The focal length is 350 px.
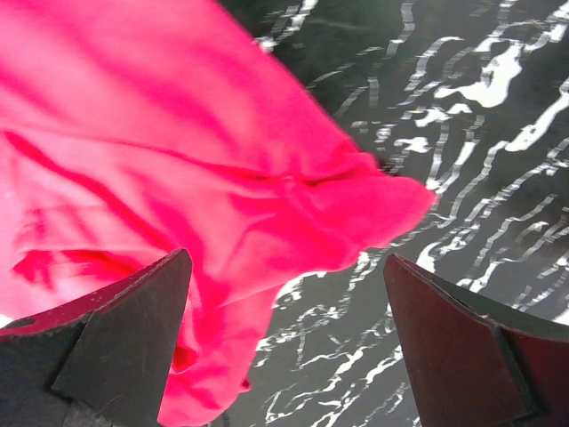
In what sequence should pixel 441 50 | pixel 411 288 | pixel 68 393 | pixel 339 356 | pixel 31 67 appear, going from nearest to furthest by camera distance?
pixel 68 393 → pixel 411 288 → pixel 31 67 → pixel 441 50 → pixel 339 356

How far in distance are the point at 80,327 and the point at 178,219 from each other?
12.2 cm

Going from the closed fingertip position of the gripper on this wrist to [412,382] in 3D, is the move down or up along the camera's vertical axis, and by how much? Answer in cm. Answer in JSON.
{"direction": "down", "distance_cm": 3.6}

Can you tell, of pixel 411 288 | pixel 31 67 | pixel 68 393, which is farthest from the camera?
pixel 31 67

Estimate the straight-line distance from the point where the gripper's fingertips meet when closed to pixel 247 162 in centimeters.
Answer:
7.2

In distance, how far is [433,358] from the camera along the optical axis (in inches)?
3.94

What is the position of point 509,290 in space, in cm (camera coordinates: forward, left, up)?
(31.2, -20.1, -6.6)

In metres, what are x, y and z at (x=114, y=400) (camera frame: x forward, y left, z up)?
(0.086, 0.044, -0.046)

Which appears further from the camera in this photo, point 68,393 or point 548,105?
point 548,105

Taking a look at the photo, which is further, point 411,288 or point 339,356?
point 339,356

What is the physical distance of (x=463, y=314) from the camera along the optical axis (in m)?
0.082

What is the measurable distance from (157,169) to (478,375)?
16.4 centimetres

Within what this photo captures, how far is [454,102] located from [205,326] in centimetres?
21.2

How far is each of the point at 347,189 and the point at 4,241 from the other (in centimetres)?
18.9

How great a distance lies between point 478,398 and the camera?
0.076 metres

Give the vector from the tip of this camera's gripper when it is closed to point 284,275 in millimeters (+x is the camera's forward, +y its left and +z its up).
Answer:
(59, 1, -15)

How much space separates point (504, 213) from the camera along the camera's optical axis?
270 mm

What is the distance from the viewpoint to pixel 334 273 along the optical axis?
0.851 feet

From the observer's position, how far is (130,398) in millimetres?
95

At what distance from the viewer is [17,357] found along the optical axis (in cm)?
5.6

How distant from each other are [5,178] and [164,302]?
11.8cm

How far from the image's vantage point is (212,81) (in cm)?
17.3

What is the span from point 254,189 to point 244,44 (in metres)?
0.077

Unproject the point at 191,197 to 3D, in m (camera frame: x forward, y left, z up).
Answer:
(0.192, 0.053, 0.011)

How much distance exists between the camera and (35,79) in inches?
6.28

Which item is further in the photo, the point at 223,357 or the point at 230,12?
the point at 223,357

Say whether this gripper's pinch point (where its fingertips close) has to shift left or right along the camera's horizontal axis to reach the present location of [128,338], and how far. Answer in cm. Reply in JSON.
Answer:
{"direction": "left", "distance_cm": 4.2}
